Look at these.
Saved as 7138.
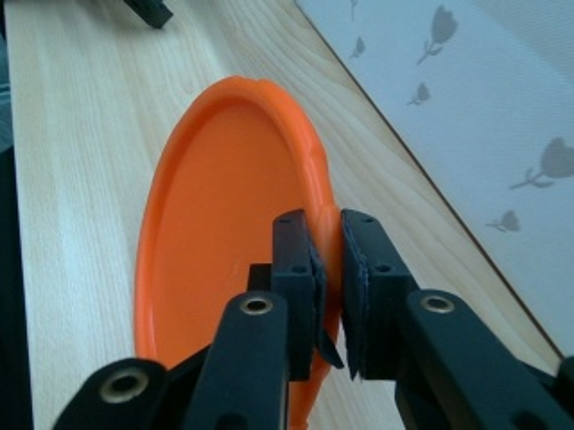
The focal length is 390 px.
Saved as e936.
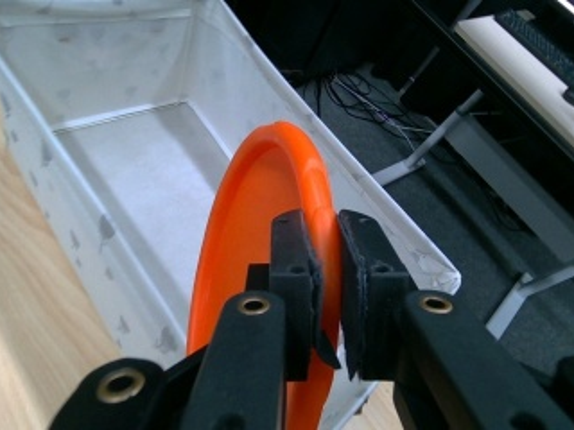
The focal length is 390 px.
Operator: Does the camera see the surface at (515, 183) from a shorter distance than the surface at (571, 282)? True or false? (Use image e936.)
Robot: True.
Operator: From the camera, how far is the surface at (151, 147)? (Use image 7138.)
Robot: 27.0 cm.
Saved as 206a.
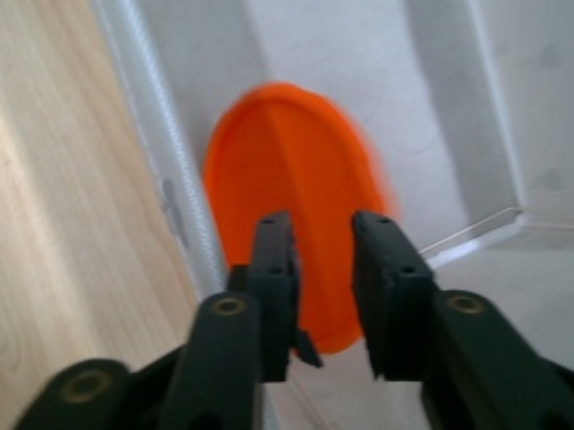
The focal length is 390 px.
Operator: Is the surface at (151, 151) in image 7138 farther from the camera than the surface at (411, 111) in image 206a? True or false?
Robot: False.
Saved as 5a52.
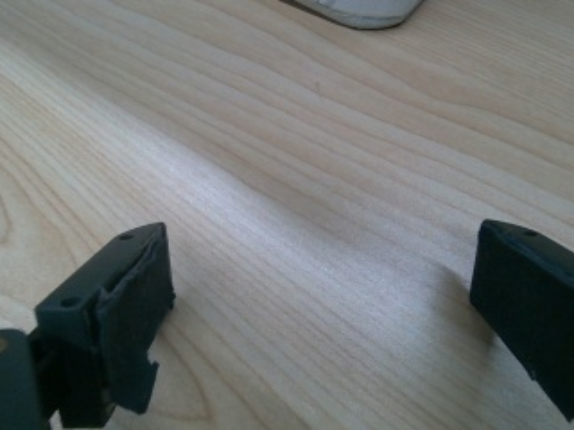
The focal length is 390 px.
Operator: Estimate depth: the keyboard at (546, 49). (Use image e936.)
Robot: 127.8 cm.
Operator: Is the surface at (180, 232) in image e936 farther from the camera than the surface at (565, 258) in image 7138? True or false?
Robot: True.
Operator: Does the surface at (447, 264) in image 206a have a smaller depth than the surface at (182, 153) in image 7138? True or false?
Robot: False.
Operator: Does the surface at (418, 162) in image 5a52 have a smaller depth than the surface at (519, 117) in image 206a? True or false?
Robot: True.
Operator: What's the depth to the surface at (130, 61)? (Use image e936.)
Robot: 51.6 cm.
